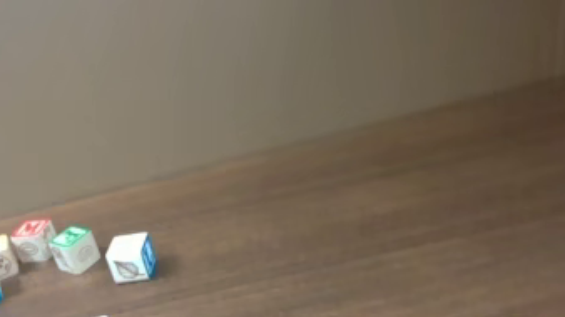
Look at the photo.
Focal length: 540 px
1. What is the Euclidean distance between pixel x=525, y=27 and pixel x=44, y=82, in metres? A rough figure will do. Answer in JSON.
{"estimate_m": 0.55}
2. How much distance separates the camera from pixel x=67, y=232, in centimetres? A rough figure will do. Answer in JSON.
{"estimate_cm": 47}
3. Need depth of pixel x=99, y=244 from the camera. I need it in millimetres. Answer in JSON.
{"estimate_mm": 504}
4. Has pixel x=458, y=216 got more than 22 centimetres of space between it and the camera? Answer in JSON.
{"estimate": true}
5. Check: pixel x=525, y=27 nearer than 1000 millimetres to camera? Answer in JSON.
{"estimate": true}
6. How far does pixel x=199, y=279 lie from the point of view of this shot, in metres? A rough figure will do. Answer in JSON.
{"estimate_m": 0.43}
